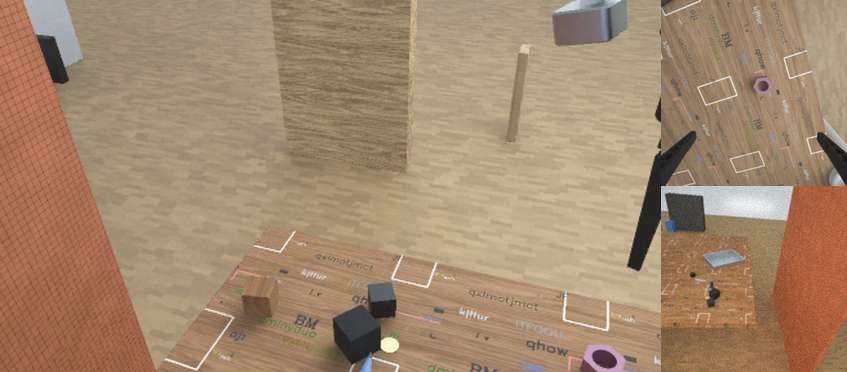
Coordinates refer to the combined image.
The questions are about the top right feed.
Operator: Tell me the distance between the camera and the nut at (x=764, y=90).
a: 187 mm b: 298 mm
Robot: b
Operator: what is distance of pixel (x=715, y=41) to the camera
a: 441 mm b: 190 mm c: 289 mm d: 124 mm
Robot: c
Operator: How far from the nut at (x=764, y=90) is pixel (x=715, y=41)?
a: 87 mm b: 131 mm c: 58 mm d: 198 mm
Robot: b
Operator: For pixel (x=747, y=56) and pixel (x=844, y=80), which is farther from the camera?
a: pixel (x=844, y=80) b: pixel (x=747, y=56)
Robot: a
